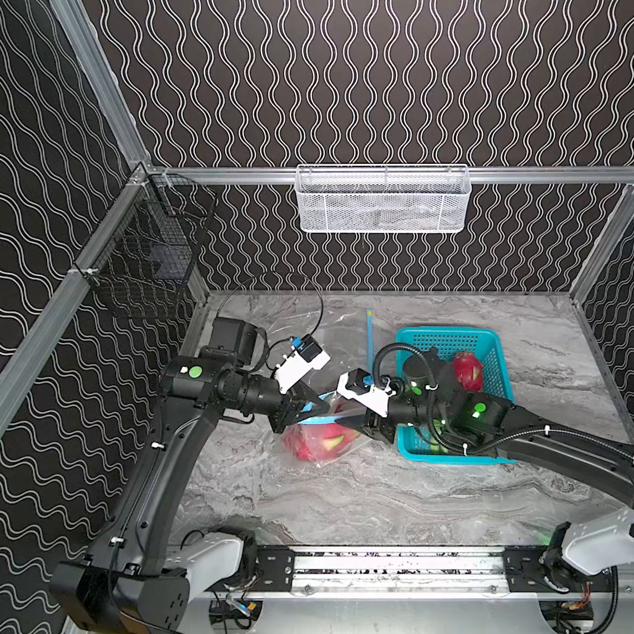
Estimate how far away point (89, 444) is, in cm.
76.5
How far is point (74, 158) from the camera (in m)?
0.737
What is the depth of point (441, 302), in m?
1.211
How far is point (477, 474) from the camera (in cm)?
88.1
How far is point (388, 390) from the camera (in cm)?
59.8
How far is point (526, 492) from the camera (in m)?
0.856
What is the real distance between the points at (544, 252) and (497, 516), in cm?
74.3
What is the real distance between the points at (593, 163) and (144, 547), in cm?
113.1
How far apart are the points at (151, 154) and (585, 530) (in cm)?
116.5
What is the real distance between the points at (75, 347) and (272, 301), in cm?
54.3
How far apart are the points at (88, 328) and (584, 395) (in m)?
1.138
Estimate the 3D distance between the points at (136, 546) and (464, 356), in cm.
77.0
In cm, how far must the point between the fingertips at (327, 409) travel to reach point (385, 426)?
10.6
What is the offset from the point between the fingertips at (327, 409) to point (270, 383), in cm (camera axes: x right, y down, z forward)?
-8.0, -5.3, -7.4
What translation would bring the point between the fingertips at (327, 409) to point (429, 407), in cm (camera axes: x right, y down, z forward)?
15.7, -2.4, -11.6
